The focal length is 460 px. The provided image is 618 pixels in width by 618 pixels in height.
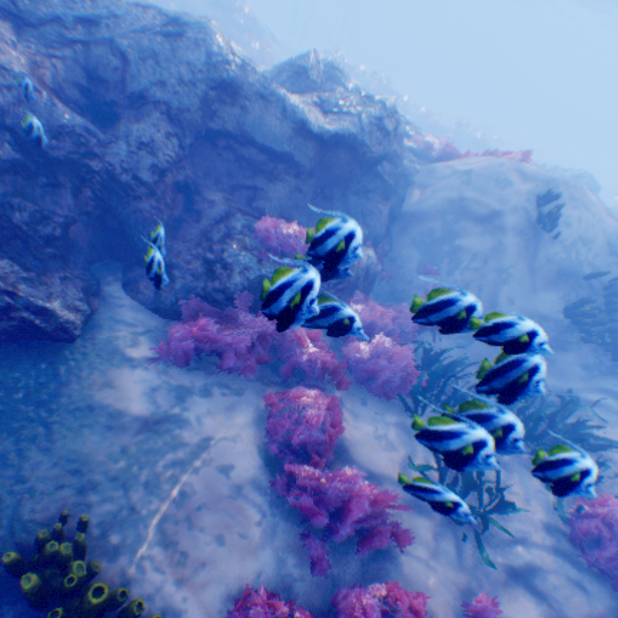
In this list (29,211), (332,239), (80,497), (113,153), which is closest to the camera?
(332,239)

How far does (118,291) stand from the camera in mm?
6926

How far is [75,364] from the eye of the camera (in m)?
5.48

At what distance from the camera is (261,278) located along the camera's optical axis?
271 inches

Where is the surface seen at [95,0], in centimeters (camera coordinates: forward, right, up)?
(761, -341, 489)

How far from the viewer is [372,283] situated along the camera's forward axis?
998cm

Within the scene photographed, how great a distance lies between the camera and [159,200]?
7.28m

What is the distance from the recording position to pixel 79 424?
4.94 metres

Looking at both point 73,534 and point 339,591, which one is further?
point 339,591

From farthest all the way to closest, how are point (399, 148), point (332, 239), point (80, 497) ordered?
point (399, 148), point (80, 497), point (332, 239)

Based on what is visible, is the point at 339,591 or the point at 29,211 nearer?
the point at 339,591

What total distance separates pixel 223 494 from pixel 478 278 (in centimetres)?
837

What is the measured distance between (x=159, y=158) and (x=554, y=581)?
8284 millimetres

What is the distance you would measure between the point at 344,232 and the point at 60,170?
4603 mm

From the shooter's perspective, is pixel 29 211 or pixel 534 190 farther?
pixel 534 190

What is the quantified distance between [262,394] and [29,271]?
11.0ft

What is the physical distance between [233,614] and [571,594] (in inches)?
181

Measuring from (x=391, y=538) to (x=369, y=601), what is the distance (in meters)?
1.05

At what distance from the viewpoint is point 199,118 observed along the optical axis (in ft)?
25.9

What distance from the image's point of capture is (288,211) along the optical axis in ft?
30.3

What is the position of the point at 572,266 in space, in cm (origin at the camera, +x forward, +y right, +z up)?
(1134, 649, 101)

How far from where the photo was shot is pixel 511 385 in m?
3.90

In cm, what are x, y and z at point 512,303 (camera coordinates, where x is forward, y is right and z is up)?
(1097, 487, 10)
